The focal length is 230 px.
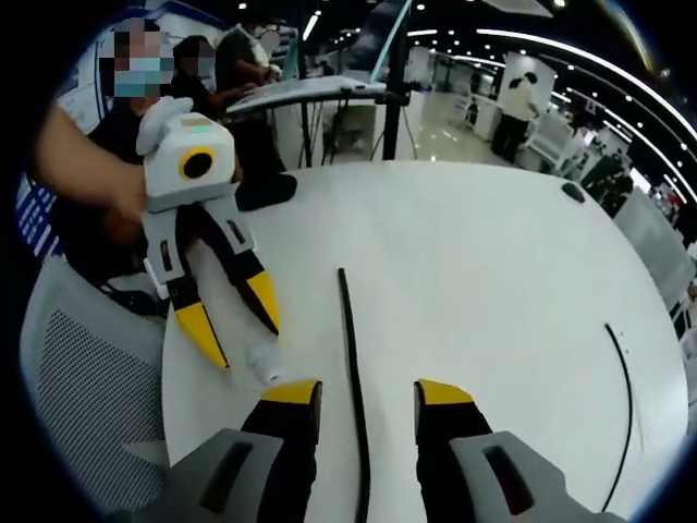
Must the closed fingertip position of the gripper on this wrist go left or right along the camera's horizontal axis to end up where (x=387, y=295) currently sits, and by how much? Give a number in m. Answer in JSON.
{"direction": "right", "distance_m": 0.023}

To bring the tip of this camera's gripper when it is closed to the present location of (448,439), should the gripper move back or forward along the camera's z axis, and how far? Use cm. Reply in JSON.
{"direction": "back", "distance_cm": 6.9}

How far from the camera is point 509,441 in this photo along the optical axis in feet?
0.146

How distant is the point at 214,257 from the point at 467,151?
130.17 inches

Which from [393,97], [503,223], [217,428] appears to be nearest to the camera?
[217,428]

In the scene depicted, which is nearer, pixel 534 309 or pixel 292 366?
pixel 292 366

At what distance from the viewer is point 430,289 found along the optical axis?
0.229 metres

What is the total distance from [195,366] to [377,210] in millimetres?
286

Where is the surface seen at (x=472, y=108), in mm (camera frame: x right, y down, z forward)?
(2069, -2983, 3063)

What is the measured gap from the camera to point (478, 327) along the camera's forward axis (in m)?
0.202

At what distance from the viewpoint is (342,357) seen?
0.597 feet

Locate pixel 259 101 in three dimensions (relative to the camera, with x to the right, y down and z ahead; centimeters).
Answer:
(-15.9, -27.2, 27.0)

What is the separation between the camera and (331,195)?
1.068 feet

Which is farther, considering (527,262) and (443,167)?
(443,167)

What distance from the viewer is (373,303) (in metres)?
0.216

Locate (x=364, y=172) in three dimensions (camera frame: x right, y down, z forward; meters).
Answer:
(0.009, -0.171, 0.376)

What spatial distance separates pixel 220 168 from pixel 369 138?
2.221 meters

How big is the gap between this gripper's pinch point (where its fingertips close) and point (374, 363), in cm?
5.7

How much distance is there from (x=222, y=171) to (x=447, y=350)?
9.48 inches

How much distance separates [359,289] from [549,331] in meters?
0.230

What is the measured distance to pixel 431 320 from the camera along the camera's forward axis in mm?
206

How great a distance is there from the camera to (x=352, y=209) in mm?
305

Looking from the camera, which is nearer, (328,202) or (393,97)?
(328,202)

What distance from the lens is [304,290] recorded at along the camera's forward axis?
222 millimetres

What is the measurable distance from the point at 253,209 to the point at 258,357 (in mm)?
216

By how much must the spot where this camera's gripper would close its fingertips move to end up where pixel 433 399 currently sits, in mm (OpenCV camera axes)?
(28, -7, -42)

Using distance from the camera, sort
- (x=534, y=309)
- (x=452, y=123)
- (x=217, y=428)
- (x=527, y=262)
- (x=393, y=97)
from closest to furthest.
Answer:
1. (x=217, y=428)
2. (x=534, y=309)
3. (x=527, y=262)
4. (x=393, y=97)
5. (x=452, y=123)
